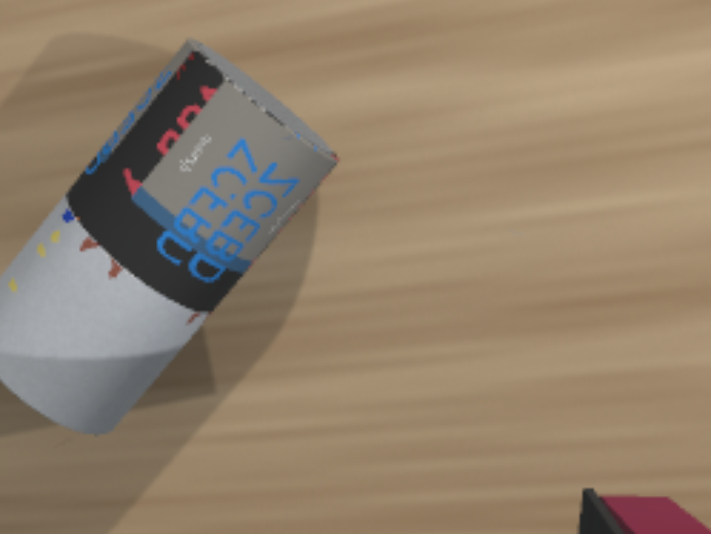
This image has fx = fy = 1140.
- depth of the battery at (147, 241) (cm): 14
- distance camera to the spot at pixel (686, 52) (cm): 15
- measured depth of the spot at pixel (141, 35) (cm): 17
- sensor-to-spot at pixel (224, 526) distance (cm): 17
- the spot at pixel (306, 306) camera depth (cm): 16
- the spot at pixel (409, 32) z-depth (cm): 16
